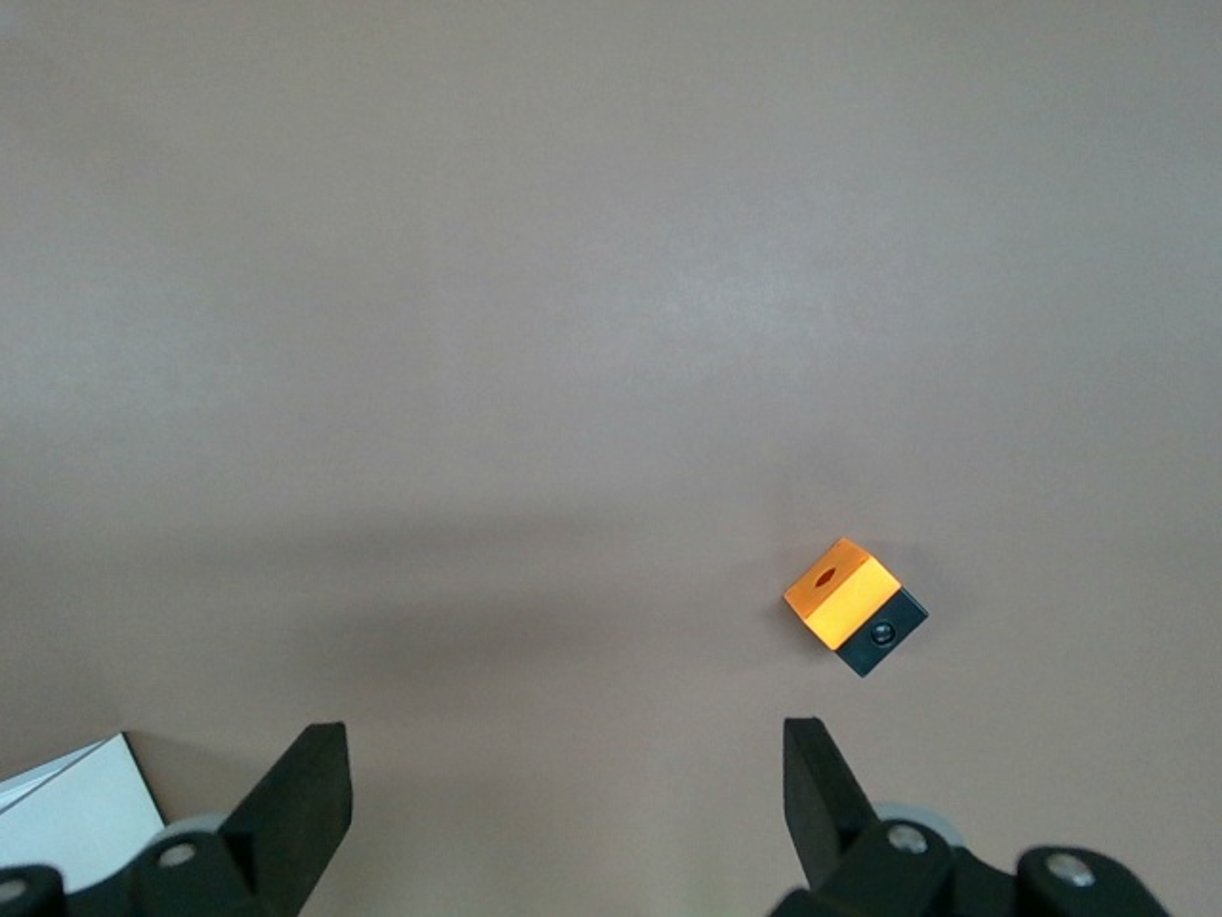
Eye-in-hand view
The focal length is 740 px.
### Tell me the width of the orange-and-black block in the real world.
8.7 cm

